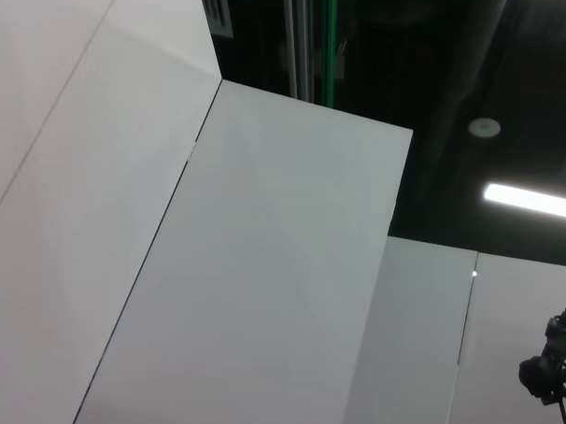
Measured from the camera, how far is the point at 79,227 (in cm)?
66.4

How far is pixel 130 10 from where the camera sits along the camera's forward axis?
2.178ft

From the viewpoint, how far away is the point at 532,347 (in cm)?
147.5

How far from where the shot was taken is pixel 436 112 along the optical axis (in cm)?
297.0

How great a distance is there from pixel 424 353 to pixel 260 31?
166.3 cm

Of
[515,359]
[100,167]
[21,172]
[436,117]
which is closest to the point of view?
[21,172]

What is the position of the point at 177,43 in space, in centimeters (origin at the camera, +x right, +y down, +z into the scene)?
(-14.8, -23.8, 80.6)

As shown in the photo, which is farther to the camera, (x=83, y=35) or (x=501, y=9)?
(x=501, y=9)

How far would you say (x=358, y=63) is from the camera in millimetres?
2704

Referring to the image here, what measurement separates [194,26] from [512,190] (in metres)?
3.29

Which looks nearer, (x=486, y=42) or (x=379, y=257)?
(x=379, y=257)

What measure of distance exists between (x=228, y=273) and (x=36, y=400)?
0.30m

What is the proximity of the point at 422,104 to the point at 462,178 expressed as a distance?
89.9cm

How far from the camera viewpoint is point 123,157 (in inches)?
28.54

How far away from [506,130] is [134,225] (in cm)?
280.4

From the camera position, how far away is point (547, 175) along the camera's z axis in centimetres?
352.4

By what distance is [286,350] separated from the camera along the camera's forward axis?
79.8 cm

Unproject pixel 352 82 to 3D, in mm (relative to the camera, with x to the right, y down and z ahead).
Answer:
(344, -641, 2830)

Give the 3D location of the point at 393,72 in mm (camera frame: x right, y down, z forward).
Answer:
(526, -666, 2734)

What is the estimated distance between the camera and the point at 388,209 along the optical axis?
0.91 m

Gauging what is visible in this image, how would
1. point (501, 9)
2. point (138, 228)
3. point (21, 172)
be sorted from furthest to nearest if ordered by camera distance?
point (501, 9) > point (138, 228) > point (21, 172)

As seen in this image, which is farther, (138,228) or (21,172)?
(138,228)

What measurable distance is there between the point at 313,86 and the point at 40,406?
2258 mm
